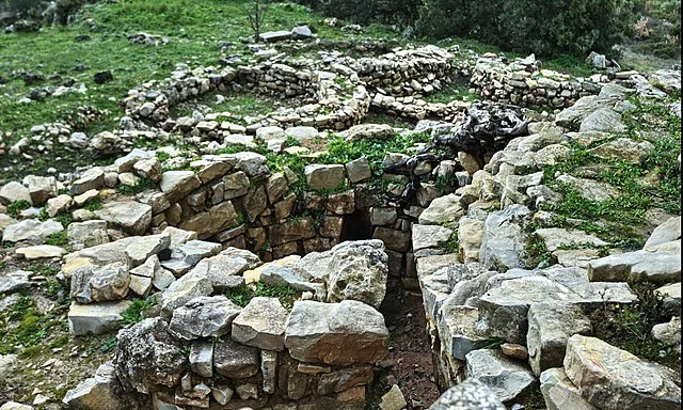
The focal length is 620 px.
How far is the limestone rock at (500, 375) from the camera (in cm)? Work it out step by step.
Endpoints: (469, 352), (525, 391)
Real span ≈ 37.8 cm
Span in the image = sqrt((525 - 469)^2 + (391 - 352)^2) = 68 px
Depth = focal length * real span / span in the image = 620 * 37.8 / 68 = 344.6 cm
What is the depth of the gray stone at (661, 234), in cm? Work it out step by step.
Endpoints: (642, 249), (680, 216)
Real span ≈ 31.1 cm
Span in the image = sqrt((680 - 642)^2 + (249 - 216)^2) = 50 px
Depth = focal length * real span / span in the image = 620 * 31.1 / 50 = 385.6 cm
